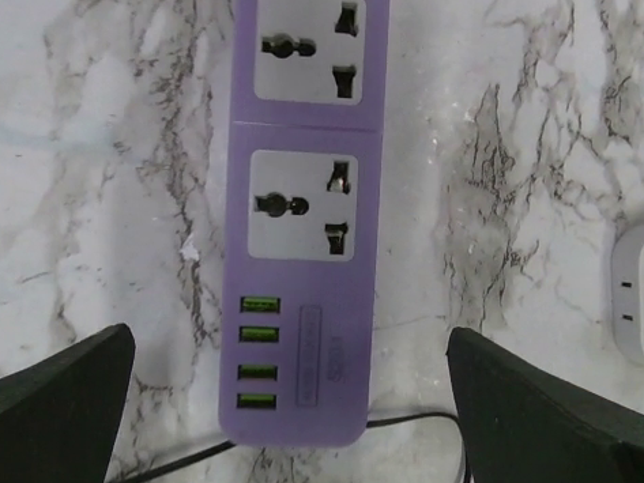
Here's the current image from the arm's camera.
<question>Please give distance of the flat purple power strip at 307,199 from the marble tabletop at 10,143. I need it in inches.</question>
<answer>approximately 4.4 inches</answer>
<question>Pick the nearer of the surface at 561,340 and the flat purple power strip at 307,199.</question>
<answer>the flat purple power strip at 307,199</answer>
<question>Is the marble tabletop at 10,143 at less than 10 inches from the camera?</question>
<answer>yes</answer>
